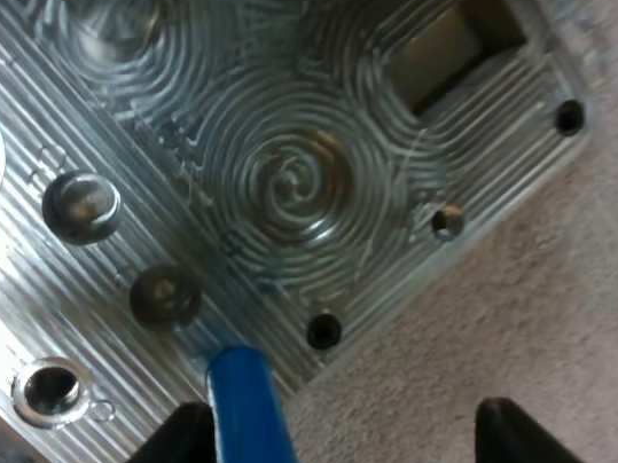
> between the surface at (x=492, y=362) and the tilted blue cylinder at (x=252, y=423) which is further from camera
The surface at (x=492, y=362)
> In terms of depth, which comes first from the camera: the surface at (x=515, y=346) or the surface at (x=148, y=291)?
The surface at (x=148, y=291)
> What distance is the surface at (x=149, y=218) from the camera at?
7.0 inches
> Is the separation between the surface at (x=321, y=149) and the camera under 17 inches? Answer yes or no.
Yes
